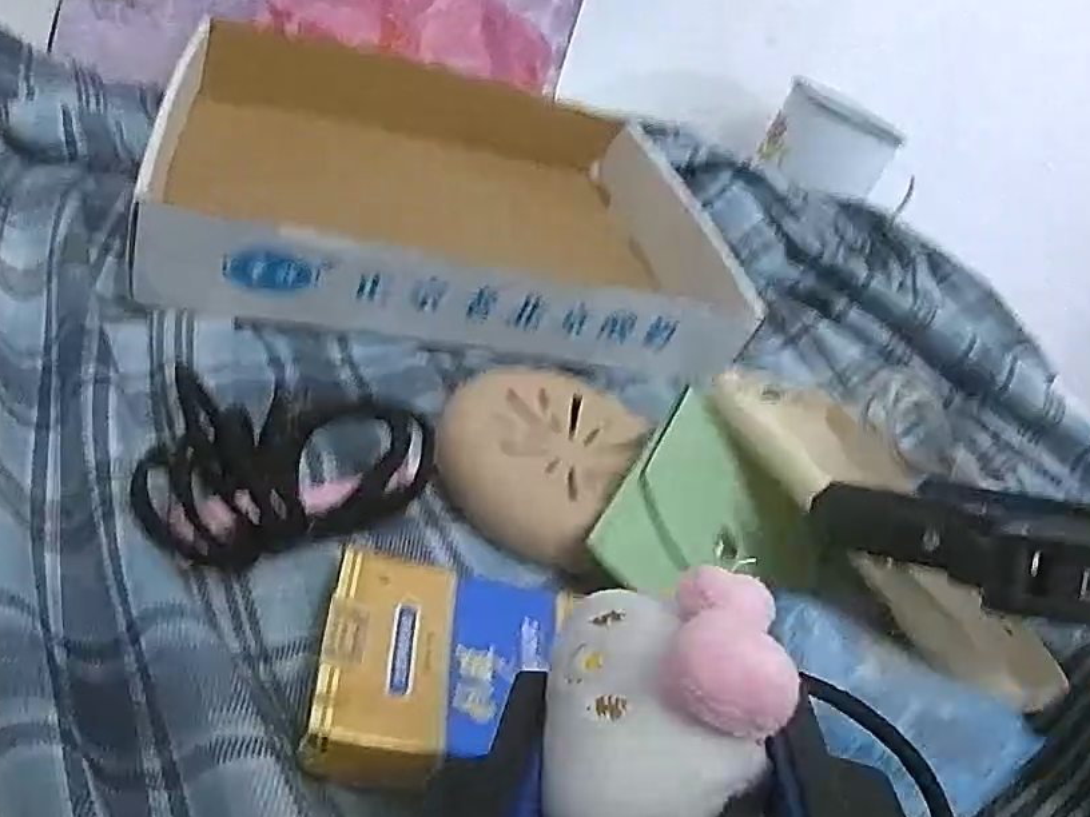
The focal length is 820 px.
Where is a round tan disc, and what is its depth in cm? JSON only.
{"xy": [536, 447], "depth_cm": 23.9}
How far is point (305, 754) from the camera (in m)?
0.144
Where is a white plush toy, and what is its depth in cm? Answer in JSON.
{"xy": [669, 701], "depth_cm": 9.7}
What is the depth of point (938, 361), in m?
0.464
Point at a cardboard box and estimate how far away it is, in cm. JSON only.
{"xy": [313, 183], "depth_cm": 31.3}
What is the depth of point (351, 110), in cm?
36.0
